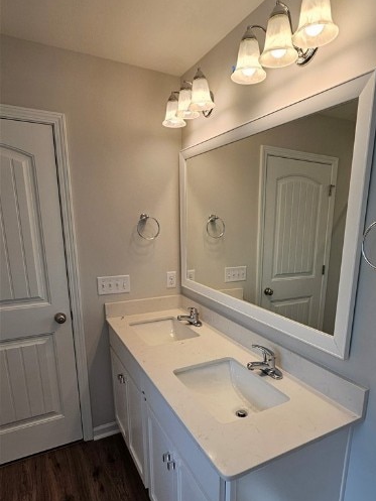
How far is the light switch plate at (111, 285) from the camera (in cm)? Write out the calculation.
Opposite edges: (97, 286), (130, 284)
True span: about 21.7 cm
Apparent span = sqrt((130 - 97)^2 + (286 - 284)^2) = 33 px
Focal length: about 320 px
Depth = focal length * true span / apparent span = 320 * 21.7 / 33 = 210.4 cm
